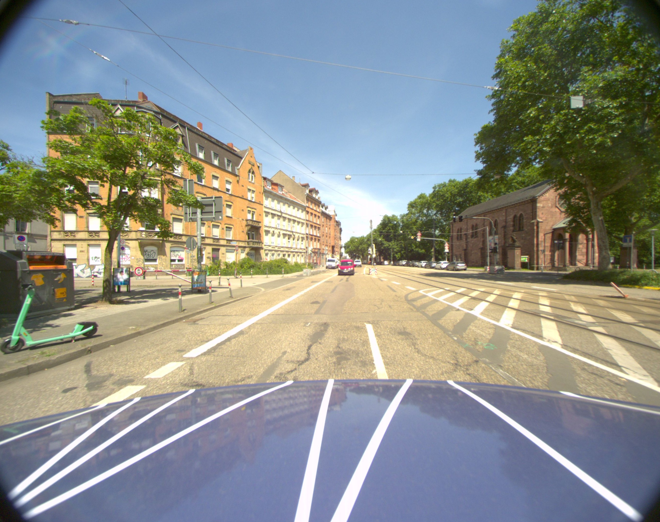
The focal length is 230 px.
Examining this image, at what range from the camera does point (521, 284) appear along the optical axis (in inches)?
537

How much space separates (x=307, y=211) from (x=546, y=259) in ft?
145

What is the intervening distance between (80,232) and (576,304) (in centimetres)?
3843

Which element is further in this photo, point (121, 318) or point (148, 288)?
point (148, 288)

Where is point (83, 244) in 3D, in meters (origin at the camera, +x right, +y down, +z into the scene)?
(-25.98, -2.03, 24.32)

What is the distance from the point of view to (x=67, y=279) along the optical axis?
683cm

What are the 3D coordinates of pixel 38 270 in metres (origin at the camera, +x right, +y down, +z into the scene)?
(-8.06, 0.18, 6.38)

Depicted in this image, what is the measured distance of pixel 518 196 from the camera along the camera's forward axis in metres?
33.5

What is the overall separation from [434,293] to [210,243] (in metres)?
30.1

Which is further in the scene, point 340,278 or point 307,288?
point 340,278

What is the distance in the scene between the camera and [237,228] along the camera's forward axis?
35.9 metres

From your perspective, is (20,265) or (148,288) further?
(148,288)

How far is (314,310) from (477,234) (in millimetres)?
43503

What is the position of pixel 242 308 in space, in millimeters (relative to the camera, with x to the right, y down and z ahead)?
(-3423, 1719, 8959)

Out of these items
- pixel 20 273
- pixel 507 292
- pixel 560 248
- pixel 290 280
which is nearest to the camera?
pixel 20 273

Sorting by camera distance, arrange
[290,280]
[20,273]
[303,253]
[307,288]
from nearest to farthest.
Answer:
[20,273], [307,288], [290,280], [303,253]

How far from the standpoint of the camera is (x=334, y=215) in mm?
72798

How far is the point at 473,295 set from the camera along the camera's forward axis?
9.75 m

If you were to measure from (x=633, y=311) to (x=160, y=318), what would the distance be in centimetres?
1378

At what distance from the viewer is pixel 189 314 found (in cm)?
750

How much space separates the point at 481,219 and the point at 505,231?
6208 millimetres

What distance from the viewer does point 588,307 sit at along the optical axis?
7.24 meters

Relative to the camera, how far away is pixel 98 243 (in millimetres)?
24390
